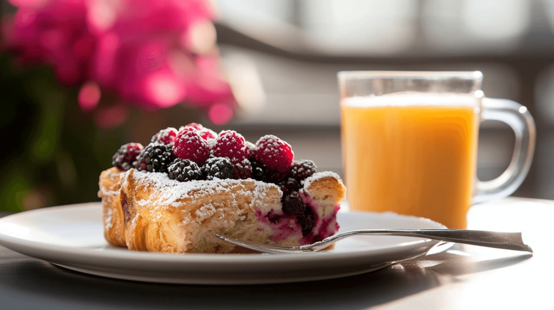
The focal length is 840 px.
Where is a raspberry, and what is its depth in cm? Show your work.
Pixel: (274, 153)
Edge pixels: (257, 140), (290, 165)
Apparent size = sqrt((290 - 257)**2 + (165 - 140)**2) = 41 px
Real size ~ 2.1 cm
Depth = focal length * real size / apparent size = 840 * 2.1 / 41 = 43.0 cm
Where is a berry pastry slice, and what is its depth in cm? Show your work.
Pixel: (218, 195)
Edge pixels: (100, 197), (344, 194)
Apparent size = sqrt((344 - 100)**2 + (197 - 194)**2) = 244 px
Real size ~ 12.4 cm
Depth = focal length * real size / apparent size = 840 * 12.4 / 244 = 42.7 cm
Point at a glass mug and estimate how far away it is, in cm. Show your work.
Pixel: (424, 142)
Edge pixels: (341, 127), (531, 161)
Apparent size = sqrt((531 - 341)**2 + (161 - 127)**2) = 193 px
Real size ~ 11.8 cm
Depth = focal length * real size / apparent size = 840 * 11.8 / 193 = 51.4 cm
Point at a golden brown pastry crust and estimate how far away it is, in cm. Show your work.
Pixel: (197, 211)
Edge pixels: (104, 216), (343, 197)
Apparent size = sqrt((343 - 104)**2 + (216 - 197)**2) = 240 px
Real size ~ 11.9 cm
Depth = focal length * real size / apparent size = 840 * 11.9 / 240 = 41.6 cm
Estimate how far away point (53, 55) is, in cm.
47.1
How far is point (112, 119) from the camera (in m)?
0.483
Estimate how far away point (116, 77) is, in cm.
48.0
